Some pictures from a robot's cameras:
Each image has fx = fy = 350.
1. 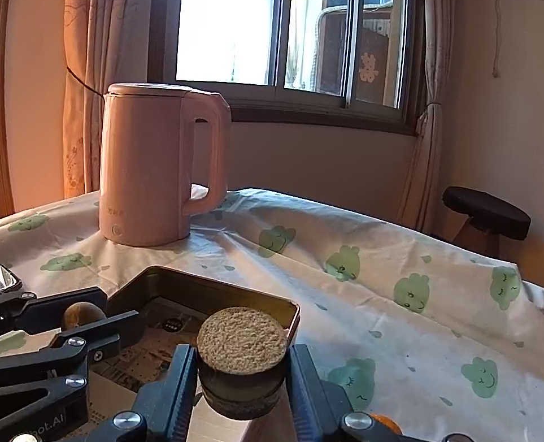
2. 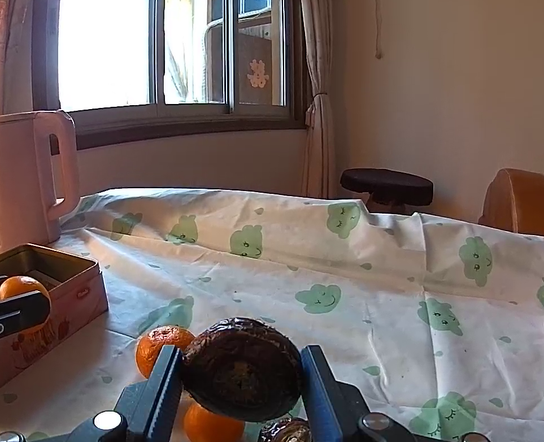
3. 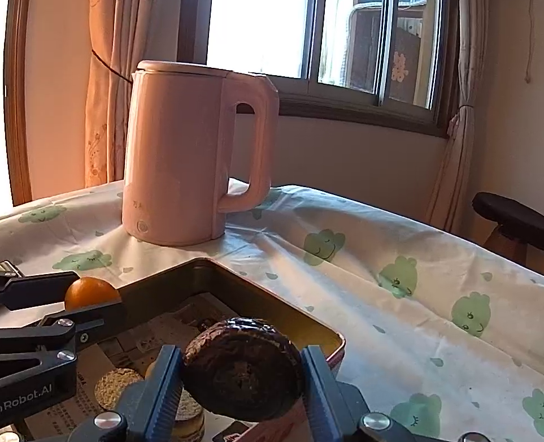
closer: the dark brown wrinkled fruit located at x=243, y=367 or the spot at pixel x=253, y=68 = the dark brown wrinkled fruit located at x=243, y=367
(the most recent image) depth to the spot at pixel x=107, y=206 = 443 millimeters
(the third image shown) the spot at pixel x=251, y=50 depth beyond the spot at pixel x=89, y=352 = 1044 millimeters
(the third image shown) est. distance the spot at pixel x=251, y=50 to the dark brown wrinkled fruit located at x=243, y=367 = 1374 millimeters
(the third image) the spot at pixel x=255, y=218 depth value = 464 millimeters
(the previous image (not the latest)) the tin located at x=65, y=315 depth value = 249 millimeters
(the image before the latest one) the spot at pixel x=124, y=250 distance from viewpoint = 419 millimeters
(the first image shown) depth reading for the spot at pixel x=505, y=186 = 2017 millimeters
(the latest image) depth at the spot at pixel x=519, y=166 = 1922 millimeters
